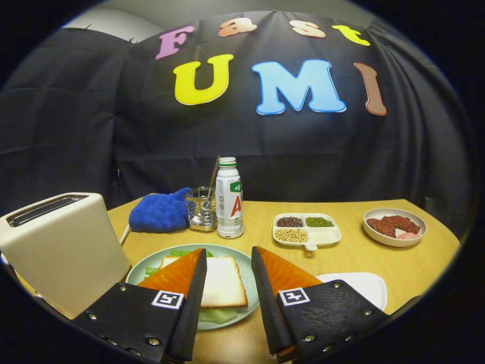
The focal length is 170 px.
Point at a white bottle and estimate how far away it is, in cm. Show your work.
Location: (227, 184)
Endpoints: (216, 198), (242, 197)
Apparent span = √((242 − 216)² + (198 − 197)²) = 26 px
Physical span ≈ 5.7 cm
Depth = focal length × physical span ÷ apparent span = 170 × 5.7 ÷ 26 = 37.3 cm
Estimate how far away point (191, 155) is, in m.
0.737
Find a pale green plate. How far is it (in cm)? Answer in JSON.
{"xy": [220, 250], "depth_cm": 28.0}
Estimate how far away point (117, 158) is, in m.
0.891
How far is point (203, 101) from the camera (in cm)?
67.8
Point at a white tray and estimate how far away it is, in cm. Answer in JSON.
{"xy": [323, 236], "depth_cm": 31.7}
